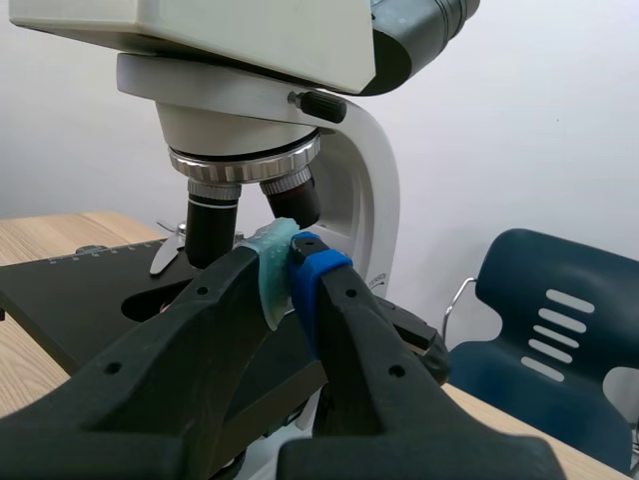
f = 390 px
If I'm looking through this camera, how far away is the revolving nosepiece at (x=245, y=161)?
152 mm.
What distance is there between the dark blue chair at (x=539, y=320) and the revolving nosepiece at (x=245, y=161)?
1050 mm.
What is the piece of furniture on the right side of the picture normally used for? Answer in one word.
Sitting
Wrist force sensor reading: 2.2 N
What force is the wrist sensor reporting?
The wrist sensor is reporting a force of 2.2 N.
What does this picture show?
A gripper with dark fingers is held close to a microscope on a wooden table, with a dark blue chair nearby.
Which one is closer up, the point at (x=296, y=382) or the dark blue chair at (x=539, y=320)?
The point at (x=296, y=382).
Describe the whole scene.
A white and black microscope stands on a light wooden table, with the dark fingers of a gripper in front of it. The finger tips have pale green and blue coverings. A dark blue chair with slots in its back is on the right, in front of a plain pale wall.
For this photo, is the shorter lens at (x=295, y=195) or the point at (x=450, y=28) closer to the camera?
The shorter lens at (x=295, y=195).
